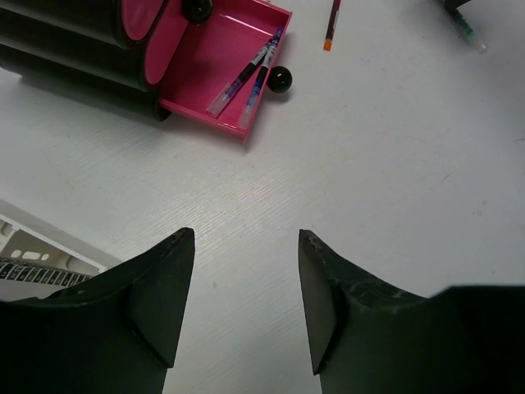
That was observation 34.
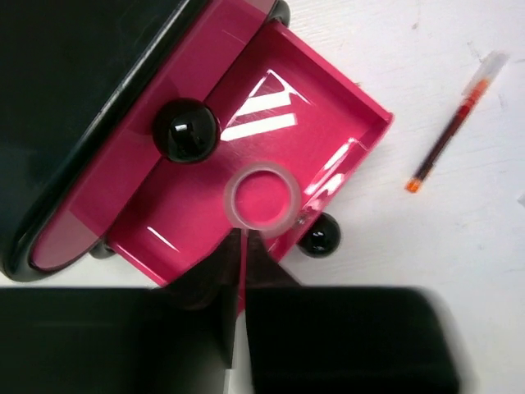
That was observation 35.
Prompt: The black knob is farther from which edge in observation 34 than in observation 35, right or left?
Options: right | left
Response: left

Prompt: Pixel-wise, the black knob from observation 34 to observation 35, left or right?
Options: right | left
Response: left

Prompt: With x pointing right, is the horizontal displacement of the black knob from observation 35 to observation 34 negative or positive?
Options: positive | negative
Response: positive

